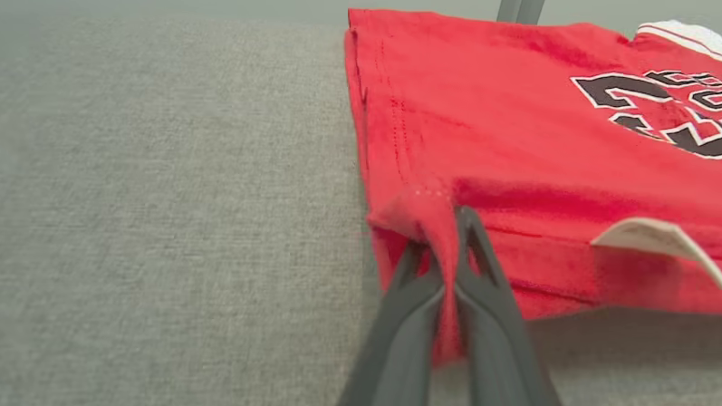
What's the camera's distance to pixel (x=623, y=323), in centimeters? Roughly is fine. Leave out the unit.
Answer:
15
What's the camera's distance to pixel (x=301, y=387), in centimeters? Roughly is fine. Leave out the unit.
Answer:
14
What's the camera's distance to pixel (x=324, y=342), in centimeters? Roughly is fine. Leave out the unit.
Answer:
15
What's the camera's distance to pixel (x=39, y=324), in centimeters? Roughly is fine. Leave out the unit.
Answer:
15
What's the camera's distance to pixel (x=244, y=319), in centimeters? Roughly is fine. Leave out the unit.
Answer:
15
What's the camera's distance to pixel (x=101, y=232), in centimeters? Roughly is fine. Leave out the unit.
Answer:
18
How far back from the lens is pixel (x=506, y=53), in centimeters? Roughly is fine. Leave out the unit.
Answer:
28
